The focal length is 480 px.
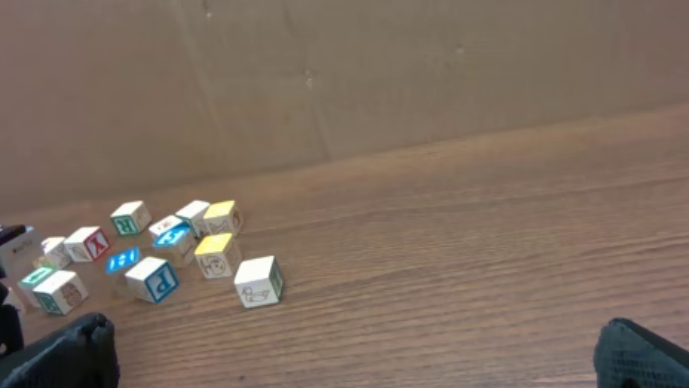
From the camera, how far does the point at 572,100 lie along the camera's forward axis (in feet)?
1.883

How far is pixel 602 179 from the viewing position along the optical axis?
455 millimetres

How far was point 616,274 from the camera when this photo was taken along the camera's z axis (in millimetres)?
344

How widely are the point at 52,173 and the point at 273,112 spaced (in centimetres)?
39.5

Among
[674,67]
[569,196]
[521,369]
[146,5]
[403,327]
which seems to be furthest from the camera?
[146,5]

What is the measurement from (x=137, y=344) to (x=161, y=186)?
364mm

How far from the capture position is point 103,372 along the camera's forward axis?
0.302 ft

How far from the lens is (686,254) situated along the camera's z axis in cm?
34.2

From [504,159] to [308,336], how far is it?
0.302 m

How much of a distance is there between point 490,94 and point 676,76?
0.709ft

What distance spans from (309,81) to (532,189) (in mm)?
307

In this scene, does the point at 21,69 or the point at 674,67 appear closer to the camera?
the point at 674,67

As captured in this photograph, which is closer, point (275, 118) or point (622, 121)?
point (622, 121)

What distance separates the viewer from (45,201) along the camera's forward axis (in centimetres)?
80.8

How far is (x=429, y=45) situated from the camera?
1.864 ft

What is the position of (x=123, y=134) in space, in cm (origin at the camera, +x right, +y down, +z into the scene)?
(-32.0, -8.7, 71.0)

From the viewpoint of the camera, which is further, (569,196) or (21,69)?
(21,69)

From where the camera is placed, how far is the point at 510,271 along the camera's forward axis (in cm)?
37.7

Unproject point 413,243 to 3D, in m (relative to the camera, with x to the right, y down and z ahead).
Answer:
(0.064, 0.045, 0.445)

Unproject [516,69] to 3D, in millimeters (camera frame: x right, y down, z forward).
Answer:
(208, -151, 566)

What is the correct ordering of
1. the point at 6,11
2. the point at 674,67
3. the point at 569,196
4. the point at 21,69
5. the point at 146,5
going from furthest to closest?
the point at 21,69
the point at 6,11
the point at 146,5
the point at 674,67
the point at 569,196

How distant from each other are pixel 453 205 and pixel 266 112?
0.297m

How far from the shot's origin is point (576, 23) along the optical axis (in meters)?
0.530
